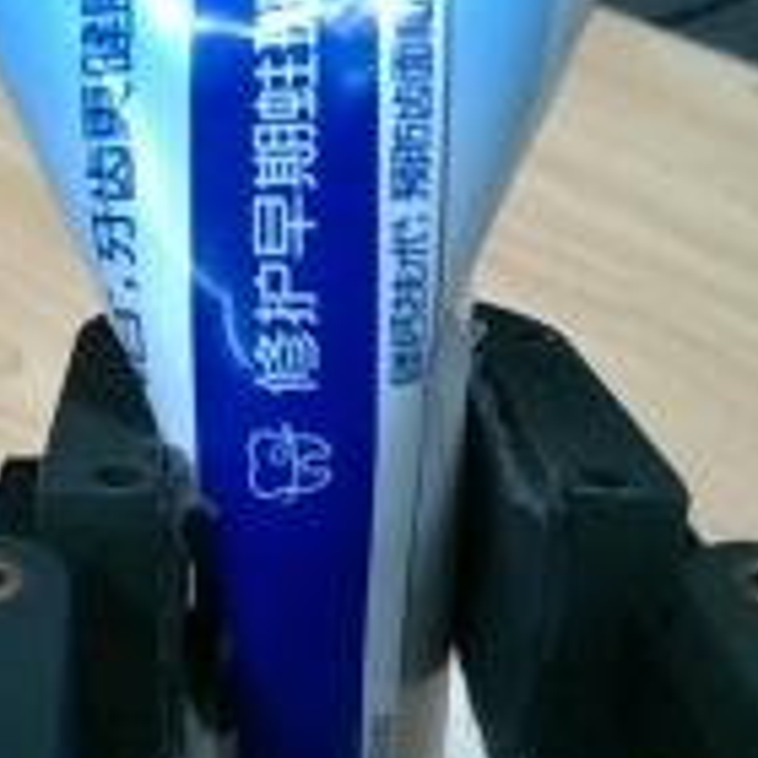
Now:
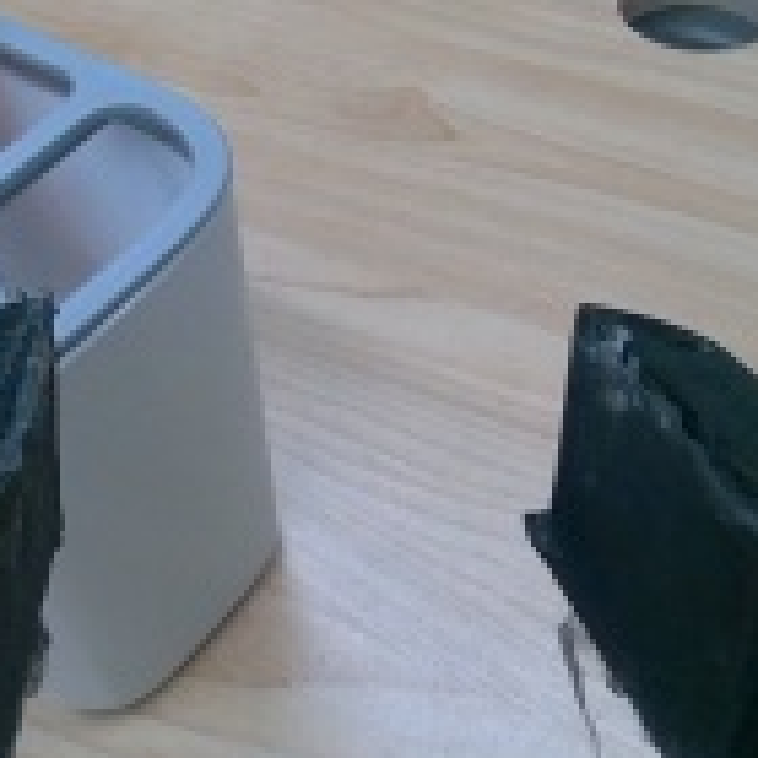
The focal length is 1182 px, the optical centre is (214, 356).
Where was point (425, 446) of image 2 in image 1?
out of view
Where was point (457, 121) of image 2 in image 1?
out of view
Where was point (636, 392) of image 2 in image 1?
on the gripper
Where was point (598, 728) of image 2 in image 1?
out of view
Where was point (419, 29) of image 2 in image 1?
out of view
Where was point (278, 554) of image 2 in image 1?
out of view
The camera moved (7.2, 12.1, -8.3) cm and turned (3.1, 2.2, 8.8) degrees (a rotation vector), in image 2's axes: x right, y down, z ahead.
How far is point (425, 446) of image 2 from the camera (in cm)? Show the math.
Same point in image 1: out of view, so can't triangulate
Depth by eye ≈ 28.2 cm
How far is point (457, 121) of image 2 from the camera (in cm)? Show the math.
Same point in image 1: out of view, so can't triangulate
Depth by eye ≈ 35.2 cm
